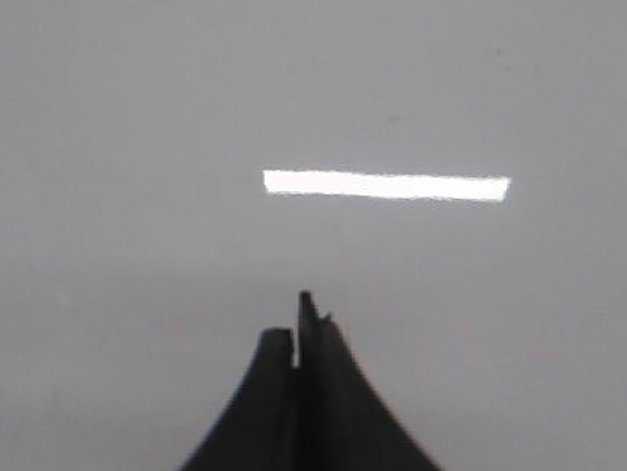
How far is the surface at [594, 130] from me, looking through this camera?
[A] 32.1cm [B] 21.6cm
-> A
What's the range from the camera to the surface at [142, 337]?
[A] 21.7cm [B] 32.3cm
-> B
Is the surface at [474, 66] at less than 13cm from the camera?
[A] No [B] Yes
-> A
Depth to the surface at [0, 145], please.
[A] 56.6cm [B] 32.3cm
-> B
